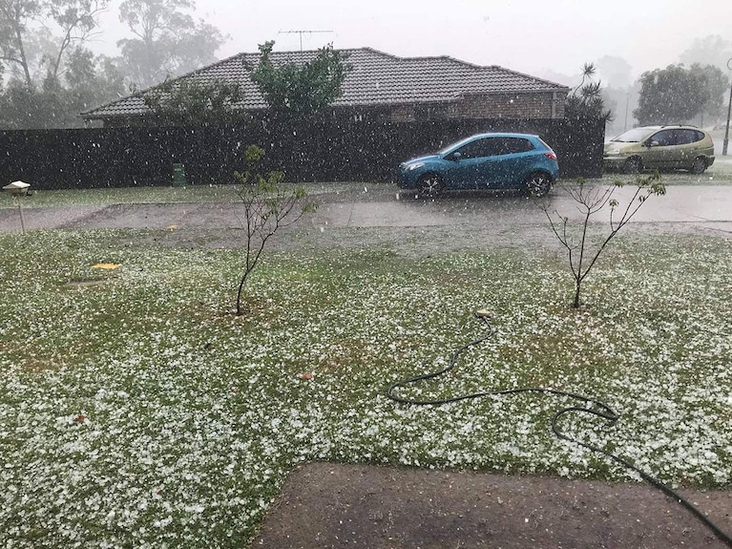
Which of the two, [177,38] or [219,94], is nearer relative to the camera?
[219,94]

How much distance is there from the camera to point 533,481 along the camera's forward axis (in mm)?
2702

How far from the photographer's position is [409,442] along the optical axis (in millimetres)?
3021

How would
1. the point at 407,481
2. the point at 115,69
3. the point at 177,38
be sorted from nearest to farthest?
the point at 407,481 < the point at 115,69 < the point at 177,38

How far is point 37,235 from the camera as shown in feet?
29.3

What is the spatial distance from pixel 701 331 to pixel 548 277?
6.01 ft

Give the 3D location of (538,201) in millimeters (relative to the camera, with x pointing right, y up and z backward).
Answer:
(3616, 1521, -11578)

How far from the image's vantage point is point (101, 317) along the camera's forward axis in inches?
197

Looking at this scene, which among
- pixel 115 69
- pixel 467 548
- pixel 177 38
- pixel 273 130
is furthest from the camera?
pixel 177 38

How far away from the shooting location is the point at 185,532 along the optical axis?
2.36 metres

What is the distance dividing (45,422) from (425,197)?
10.0m

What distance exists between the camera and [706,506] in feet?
8.30

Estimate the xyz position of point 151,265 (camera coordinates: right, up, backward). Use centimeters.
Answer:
(-274, 11, -688)

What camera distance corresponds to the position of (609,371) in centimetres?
386

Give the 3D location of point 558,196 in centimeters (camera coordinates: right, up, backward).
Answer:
(434, 177, -1248)

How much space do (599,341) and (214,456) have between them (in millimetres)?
3085

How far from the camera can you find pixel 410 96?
1898 cm

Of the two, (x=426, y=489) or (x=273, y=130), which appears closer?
(x=426, y=489)

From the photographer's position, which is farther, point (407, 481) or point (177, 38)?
point (177, 38)

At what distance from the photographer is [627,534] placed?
2.37 meters

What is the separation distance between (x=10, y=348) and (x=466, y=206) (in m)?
8.70

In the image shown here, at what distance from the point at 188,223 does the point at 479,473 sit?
834cm

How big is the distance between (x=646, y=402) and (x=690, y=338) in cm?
134
